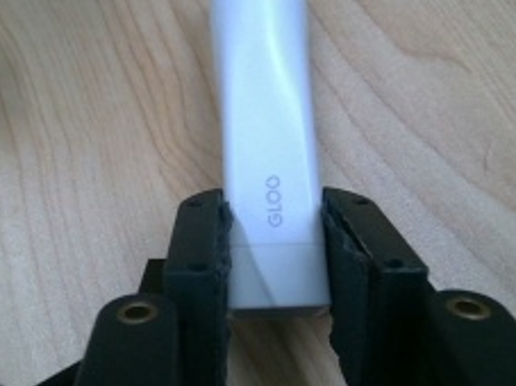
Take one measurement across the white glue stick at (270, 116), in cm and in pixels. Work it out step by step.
Physical size ≈ 1.6 cm
Opposite edges: (221, 120), (312, 114)
Apparent size = sqrt((312 - 221)^2 + (120 - 114)^2) = 91 px
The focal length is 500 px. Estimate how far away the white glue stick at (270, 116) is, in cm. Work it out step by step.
Distance from the camera = focal length * physical size / apparent size = 500 * 1.6 / 91 = 8.8 cm
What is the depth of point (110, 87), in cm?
13.0
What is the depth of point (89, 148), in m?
0.12
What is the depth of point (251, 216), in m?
0.08
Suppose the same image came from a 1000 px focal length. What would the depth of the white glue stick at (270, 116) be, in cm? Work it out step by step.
Distance from the camera = focal length * physical size / apparent size = 1000 * 1.6 / 91 = 17.6 cm
